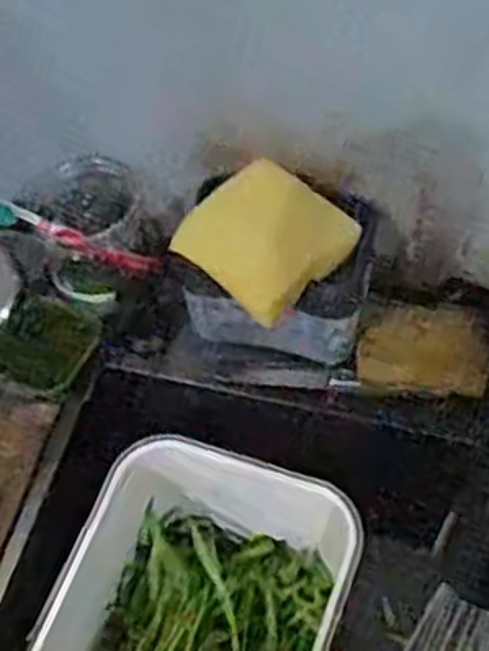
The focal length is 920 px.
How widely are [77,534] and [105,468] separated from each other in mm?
51

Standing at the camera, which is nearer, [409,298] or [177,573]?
[409,298]

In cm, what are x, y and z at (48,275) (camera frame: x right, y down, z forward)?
(-15.2, -3.9, 72.6)

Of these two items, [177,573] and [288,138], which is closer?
[288,138]

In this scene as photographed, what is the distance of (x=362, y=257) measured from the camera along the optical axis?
0.672 metres

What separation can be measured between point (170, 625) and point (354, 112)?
43.1 centimetres

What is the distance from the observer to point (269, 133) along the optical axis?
67.3 cm

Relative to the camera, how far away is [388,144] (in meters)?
0.654

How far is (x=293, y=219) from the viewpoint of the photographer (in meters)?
0.640

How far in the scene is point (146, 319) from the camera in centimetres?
72.2

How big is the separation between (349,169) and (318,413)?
0.606 ft

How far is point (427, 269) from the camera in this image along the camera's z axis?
668 millimetres

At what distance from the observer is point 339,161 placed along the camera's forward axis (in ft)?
2.190

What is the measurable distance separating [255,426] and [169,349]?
0.292 feet

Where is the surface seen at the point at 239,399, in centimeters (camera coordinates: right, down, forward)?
(-0.3, 5.7, 71.0)

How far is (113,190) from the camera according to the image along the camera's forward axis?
715 millimetres

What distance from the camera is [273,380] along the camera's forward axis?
70.6 cm

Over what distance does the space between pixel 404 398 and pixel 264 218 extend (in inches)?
6.86

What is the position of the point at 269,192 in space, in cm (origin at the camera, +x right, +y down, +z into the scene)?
(1.7, -9.4, 64.8)

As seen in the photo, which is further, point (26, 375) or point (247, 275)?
point (26, 375)

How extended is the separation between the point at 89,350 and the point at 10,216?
0.121m
